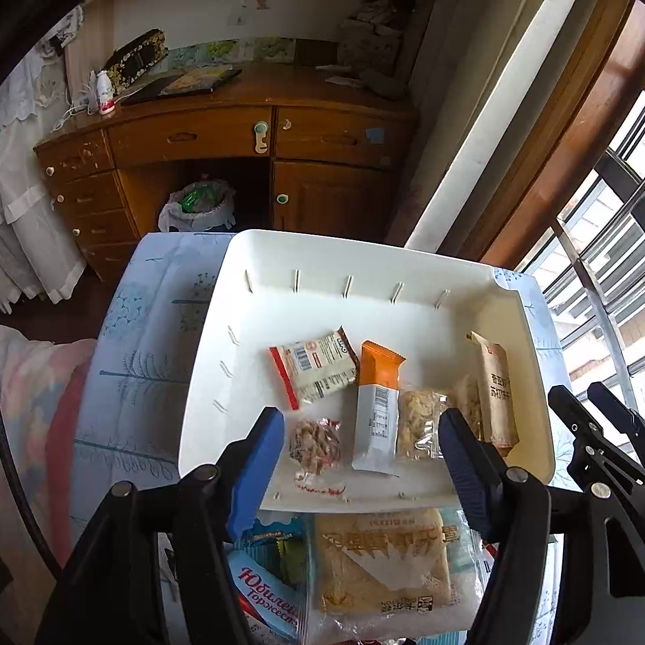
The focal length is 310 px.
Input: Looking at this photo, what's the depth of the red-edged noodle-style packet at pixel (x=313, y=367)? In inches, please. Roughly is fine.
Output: 12in.
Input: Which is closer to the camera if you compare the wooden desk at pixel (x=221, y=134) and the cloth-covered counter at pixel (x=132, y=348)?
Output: The cloth-covered counter.
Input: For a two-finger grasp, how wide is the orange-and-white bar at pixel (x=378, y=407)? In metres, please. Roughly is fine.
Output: 0.04m.
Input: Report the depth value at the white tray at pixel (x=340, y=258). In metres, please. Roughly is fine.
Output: 0.31m.
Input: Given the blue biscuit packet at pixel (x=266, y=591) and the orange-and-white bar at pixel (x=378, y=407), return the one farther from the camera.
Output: The orange-and-white bar.
